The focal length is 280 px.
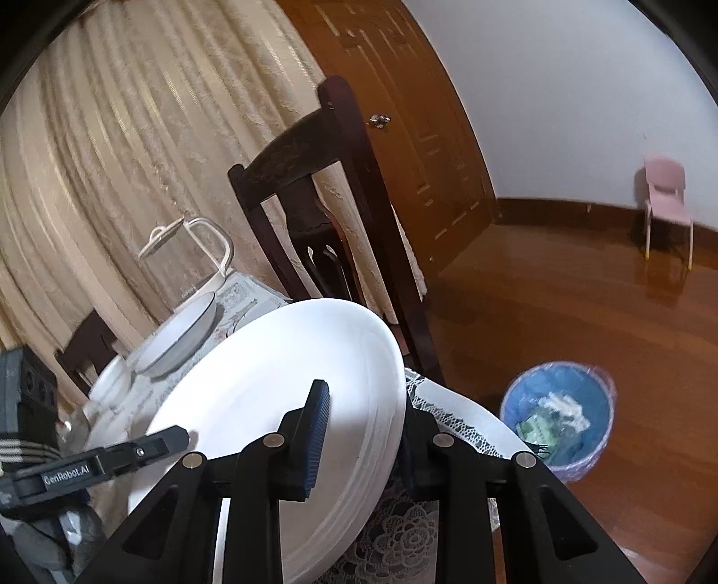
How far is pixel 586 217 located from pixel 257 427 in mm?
2011

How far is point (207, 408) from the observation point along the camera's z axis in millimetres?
179

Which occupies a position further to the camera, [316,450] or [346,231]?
[346,231]

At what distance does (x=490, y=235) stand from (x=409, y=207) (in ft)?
2.231

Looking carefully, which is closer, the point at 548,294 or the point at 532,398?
the point at 532,398

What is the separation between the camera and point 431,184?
1.413 m

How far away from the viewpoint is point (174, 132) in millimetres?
639

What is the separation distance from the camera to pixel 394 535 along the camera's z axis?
8.2 centimetres

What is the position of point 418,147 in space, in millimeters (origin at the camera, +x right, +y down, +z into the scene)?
(316, -934, 1305)

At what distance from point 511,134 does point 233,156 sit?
5.476 ft

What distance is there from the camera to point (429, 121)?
4.265 feet

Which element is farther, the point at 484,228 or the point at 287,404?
the point at 484,228

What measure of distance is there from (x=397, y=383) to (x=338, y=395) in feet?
0.172

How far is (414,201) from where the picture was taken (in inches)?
54.21

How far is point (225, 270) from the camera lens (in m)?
0.569

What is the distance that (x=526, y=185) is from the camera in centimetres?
152.2

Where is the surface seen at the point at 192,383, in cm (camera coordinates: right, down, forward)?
(-13.5, 5.4, 18.7)
